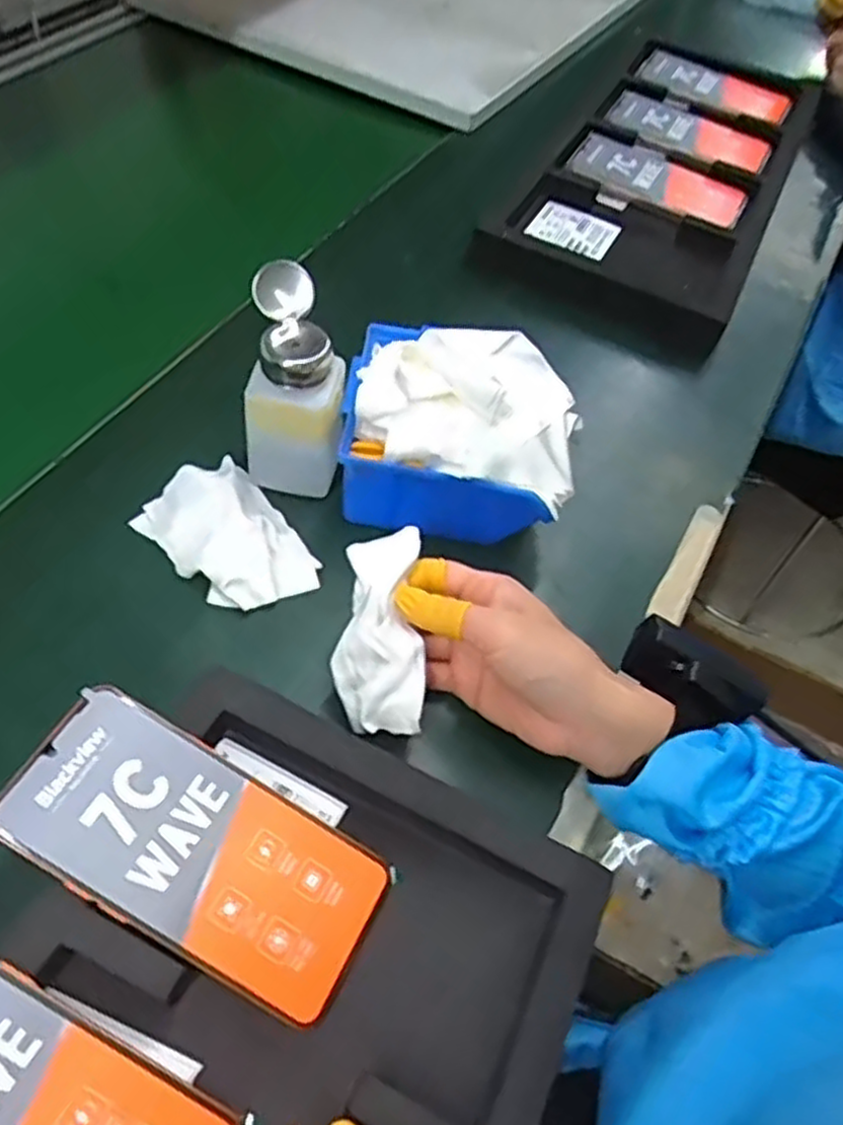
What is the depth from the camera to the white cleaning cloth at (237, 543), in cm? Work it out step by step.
Edges: (182, 466), (310, 592)
Real size parallel to the image plane ≈ 10.7 cm
Size in pixels = √((310 - 182)² + (592 - 466)²) = 180 px
Focal length ≈ 780 px
Distance = focal length · real size / size in pixels = 780 · 10.7 / 180 = 46.4 cm
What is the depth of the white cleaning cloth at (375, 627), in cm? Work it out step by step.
Edges: (403, 528), (402, 736)
Real size parallel to the image plane ≈ 10.5 cm
Size in pixels = √((403 - 402)² + (736 - 528)²) = 208 px
Distance = focal length · real size / size in pixels = 780 · 10.5 / 208 = 39.4 cm
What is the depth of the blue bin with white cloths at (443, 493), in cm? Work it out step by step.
Edges: (427, 326), (427, 535)
Real size parallel to the image plane ≈ 13.1 cm
Size in pixels = 535 - 326 = 209 px
Distance = focal length · real size / size in pixels = 780 · 13.1 / 209 = 48.9 cm
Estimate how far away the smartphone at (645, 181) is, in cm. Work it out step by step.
Edges: (573, 155), (743, 210)
Real size parallel to the image plane ≈ 16.6 cm
Size in pixels = √((743 - 573)² + (210 - 155)²) = 179 px
Distance = focal length · real size / size in pixels = 780 · 16.6 / 179 = 72.3 cm
